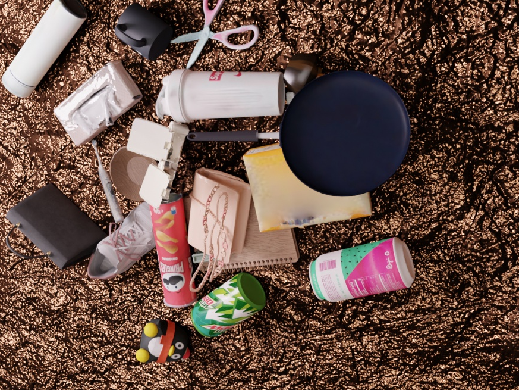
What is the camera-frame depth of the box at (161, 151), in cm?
97.5
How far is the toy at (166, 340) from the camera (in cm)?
119.8
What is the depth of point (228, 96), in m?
0.914
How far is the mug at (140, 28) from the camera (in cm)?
97.3
